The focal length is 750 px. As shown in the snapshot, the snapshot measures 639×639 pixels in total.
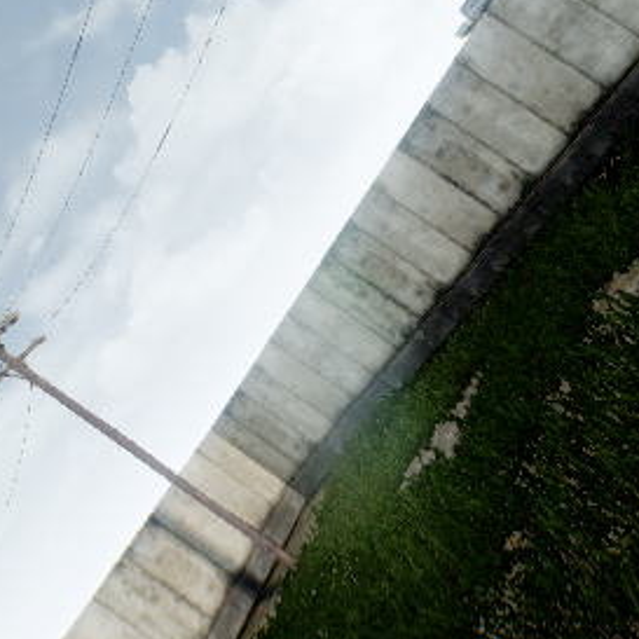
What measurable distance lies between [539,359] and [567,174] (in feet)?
19.8

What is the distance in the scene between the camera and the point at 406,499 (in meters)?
12.8

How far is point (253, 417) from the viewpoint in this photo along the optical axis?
2346 centimetres

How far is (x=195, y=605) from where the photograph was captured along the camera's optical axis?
21.4 metres

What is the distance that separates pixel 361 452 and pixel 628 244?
10096 mm

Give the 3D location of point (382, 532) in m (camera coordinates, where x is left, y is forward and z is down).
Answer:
(-1.11, 13.35, 3.39)

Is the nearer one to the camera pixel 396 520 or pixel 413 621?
pixel 413 621

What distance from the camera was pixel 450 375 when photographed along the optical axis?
1501 centimetres

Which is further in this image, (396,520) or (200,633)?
(200,633)

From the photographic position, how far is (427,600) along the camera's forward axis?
31.5 ft

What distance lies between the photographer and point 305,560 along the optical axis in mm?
18166

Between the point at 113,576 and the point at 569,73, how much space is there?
54.2ft

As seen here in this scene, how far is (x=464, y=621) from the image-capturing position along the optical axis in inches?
333

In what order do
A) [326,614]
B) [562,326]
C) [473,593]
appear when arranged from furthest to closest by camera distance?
[326,614] → [562,326] → [473,593]

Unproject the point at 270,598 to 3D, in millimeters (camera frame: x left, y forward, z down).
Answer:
(1160, 21163, 6895)

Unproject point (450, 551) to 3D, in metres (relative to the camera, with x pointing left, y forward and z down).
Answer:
(-1.62, 9.67, 2.68)

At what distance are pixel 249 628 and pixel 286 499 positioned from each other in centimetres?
391

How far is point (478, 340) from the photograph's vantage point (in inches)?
603

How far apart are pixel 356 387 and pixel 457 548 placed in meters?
11.4

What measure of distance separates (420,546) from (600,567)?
4776 mm

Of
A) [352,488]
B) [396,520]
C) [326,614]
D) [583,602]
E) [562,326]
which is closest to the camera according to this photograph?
[583,602]

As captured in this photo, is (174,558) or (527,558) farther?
(174,558)

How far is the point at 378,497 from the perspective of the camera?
15.2 metres
